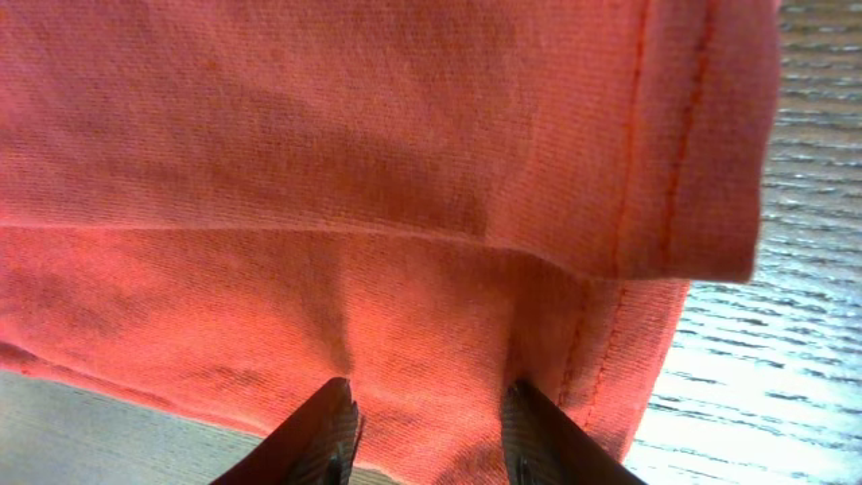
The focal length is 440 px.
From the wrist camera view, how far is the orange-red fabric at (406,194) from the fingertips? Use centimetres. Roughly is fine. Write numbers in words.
five centimetres
